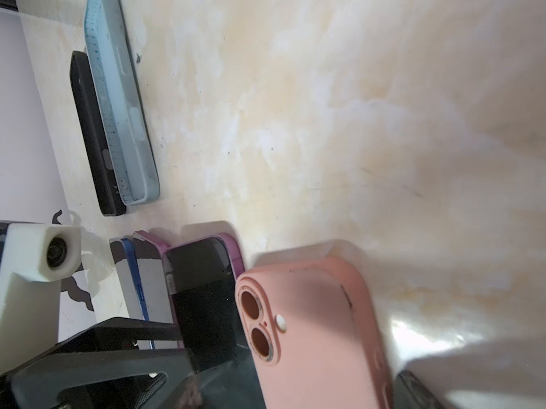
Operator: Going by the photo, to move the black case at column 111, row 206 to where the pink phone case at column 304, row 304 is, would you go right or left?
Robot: right
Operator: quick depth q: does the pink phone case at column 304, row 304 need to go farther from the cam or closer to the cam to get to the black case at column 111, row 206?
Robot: farther
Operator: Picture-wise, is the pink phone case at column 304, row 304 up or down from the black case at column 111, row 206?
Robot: down
